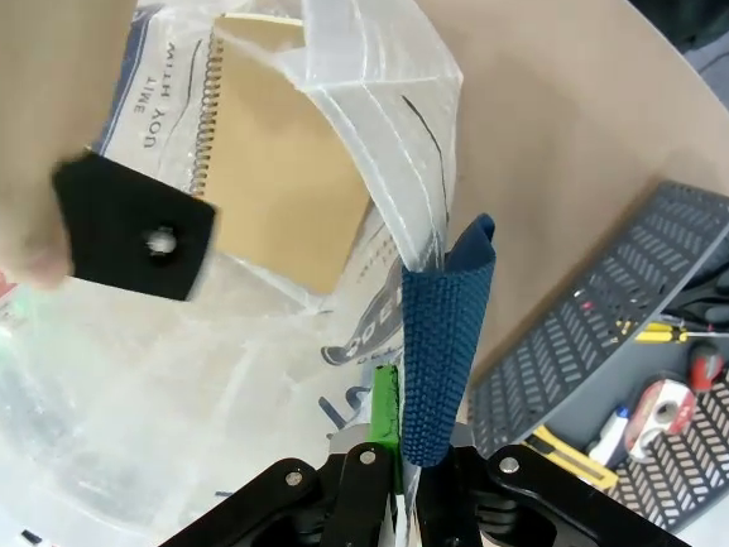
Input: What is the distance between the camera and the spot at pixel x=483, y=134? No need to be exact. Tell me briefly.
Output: Depth: 0.34 metres.
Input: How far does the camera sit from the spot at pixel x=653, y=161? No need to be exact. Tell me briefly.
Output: Around 0.32 metres.
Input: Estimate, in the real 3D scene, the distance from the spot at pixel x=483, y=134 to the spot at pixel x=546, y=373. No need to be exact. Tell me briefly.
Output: Approximately 0.19 metres.
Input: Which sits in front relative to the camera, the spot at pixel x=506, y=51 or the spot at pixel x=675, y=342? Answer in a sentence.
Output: The spot at pixel x=506, y=51 is nearer.
